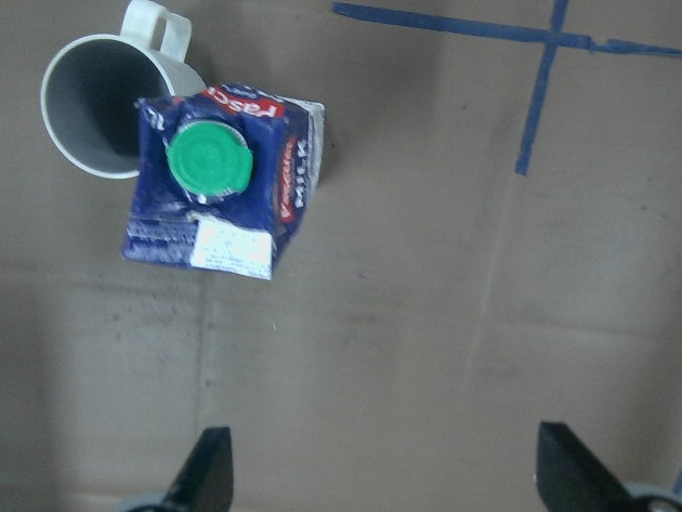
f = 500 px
Prompt: For my depth test, please say which of the spot at (621, 329) and the spot at (287, 234) is the farther object.
Response: The spot at (621, 329)

Prompt: Can you tell how far the spot at (249, 391) is from the camera? Roughly is fine.
Response: ~468 mm

Prompt: How far into the scene is the spot at (174, 209), counting from the camera? Roughly is fine.
Response: ~190 mm

Prompt: Would you say the spot at (532, 329) sits under 900 mm away from the camera? Answer yes or no.
Response: Yes

Prompt: I'd like the distance from the camera to the spot at (457, 360). Roughly is fine.
Response: ~458 mm

